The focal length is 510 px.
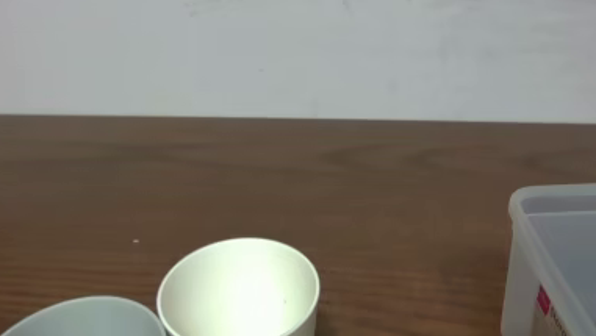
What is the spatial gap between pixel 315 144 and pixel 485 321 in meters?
0.29

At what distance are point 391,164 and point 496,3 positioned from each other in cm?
20.1

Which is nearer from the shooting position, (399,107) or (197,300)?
(197,300)

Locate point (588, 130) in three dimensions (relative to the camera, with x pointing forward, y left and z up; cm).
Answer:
(56.7, -33.3, 4.3)

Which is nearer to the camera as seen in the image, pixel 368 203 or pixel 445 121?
pixel 368 203

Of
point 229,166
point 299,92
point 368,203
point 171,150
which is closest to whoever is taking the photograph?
point 368,203

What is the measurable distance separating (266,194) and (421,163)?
0.16m

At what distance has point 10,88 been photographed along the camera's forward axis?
0.65 meters

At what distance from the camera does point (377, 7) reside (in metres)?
0.54

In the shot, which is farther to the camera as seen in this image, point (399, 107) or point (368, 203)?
point (399, 107)

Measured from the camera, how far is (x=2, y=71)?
64.1 cm

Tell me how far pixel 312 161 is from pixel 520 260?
0.929 feet

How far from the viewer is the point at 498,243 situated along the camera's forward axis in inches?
15.47

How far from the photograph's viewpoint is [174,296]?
0.25 m

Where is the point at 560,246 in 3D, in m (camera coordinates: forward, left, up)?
(0.281, -0.151, -0.045)

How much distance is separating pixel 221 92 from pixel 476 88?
296 millimetres

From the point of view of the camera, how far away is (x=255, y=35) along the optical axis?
577 millimetres

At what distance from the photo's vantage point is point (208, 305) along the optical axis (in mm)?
271

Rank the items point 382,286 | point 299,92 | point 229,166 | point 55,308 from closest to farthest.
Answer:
point 55,308
point 382,286
point 229,166
point 299,92

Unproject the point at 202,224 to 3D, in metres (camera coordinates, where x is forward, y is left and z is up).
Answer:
(0.435, 0.081, -0.048)

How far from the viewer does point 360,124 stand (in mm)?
603

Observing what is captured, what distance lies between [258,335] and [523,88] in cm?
43.5

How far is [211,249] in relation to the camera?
0.27 metres
